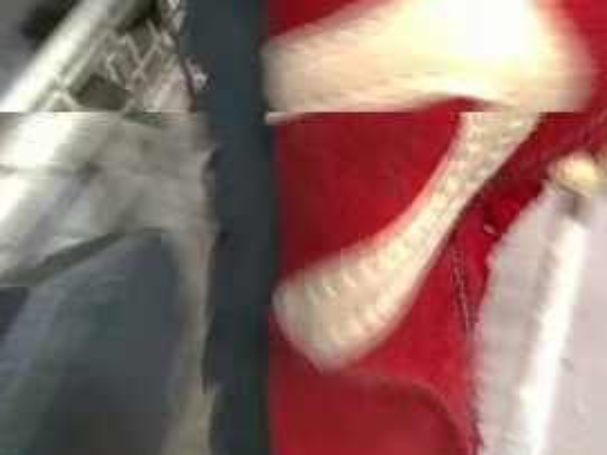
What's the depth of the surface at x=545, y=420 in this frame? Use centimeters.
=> Its depth is about 22 centimeters.
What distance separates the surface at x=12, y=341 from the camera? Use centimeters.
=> Roughly 7 centimeters from the viewpoint.
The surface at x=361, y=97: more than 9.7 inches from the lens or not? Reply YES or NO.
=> NO
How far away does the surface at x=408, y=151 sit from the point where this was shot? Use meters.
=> That's 0.10 meters.
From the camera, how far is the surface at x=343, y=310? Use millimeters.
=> The depth is 114 millimeters.
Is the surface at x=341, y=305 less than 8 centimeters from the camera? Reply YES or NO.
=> NO
